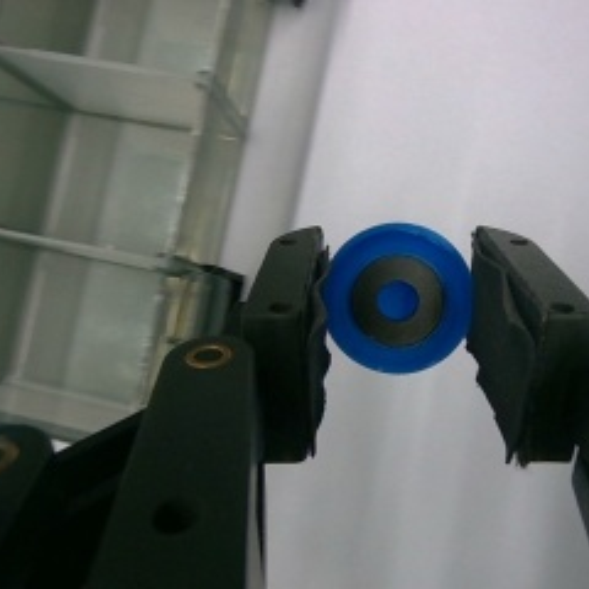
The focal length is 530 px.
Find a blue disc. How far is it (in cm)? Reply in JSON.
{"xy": [396, 288], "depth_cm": 9.6}
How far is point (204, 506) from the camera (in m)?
0.051
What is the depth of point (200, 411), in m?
0.063
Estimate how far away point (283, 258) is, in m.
0.094
